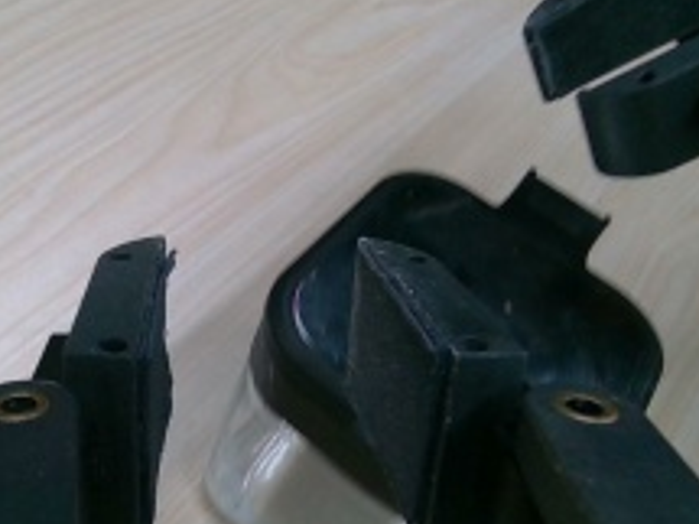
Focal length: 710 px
viewer distance to point (x=242, y=301): 247 mm
estimated depth of point (x=164, y=60): 317 mm
point (x=635, y=229) range from camera: 348 mm
distance from camera to point (x=538, y=203): 185 mm
farther one between point (x=547, y=66) and point (x=76, y=14): point (x=76, y=14)
3D dist point (x=242, y=301) to point (x=635, y=229): 194 mm
